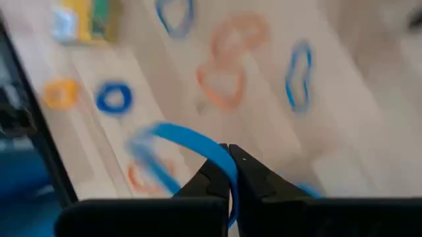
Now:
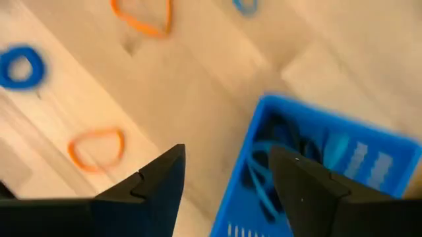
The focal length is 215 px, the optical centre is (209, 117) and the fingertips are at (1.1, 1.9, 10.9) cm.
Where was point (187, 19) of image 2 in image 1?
[250, 101]
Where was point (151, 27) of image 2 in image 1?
[219, 98]
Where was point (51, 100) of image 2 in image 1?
[127, 127]
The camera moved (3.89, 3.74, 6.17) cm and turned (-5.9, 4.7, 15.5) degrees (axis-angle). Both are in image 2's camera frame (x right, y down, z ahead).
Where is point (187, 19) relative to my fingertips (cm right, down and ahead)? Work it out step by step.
In image 1: (250, 101)
Lens distortion: small
Without the rotation = (250, 101) rotated by (5.9, -4.7, -15.5) degrees = (224, 71)
Disparity in y = 71 - 19 = 52 px
Pixels from centre = 71 - 117 = -46 px
Depth = (focal length × move down - pixels from centre × move ahead) / disparity = (215 × 3.74 - (-46) × 6.17) / 52 = (804.1 - (-283.82)) / 52 = 1087.92 / 52 = 20.9 cm
Right of the camera = (x - centre x) × depth / focal length = (187 - 209) × 20.9 / 215 = -2.1 cm
Down from the camera = (y - centre y) × depth / focal length = (19 - 117) × 20.9 / 215 = -9.5 cm
From the fingertips = (right, down, depth) - fingertips = (-2.1, -9.5, 20.9) - (1.1, 1.9, 10.9) = (-3.2, -11.4, 10.0) cm
Between the fingers? no
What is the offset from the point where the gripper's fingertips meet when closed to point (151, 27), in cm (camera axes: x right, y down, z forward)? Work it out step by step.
In image 1: (219, 98)
Lens distortion: small
Without the rotation = (219, 98) rotated by (5.9, -4.7, -15.5) degrees = (193, 76)
Disparity in y = 76 - 27 = 49 px
Pixels from centre = 76 - 117 = -41 px
Depth = (focal length × move down - pixels from centre × move ahead) / disparity = (215 × 3.74 - (-41) × 6.17) / 49 = (804.1 - (-252.97)) / 49 = 1057.07 / 49 = 21.6 cm
Right of the camera = (x - centre x) × depth / focal length = (151 - 209) × 21.6 / 215 = -5.8 cm
Down from the camera = (y - centre y) × depth / focal length = (27 - 117) × 21.6 / 215 = -9.0 cm
From the fingertips = (right, down, depth) - fingertips = (-5.8, -9.0, 21.6) - (1.1, 1.9, 10.9) = (-6.9, -10.9, 10.7) cm
Between the fingers? no
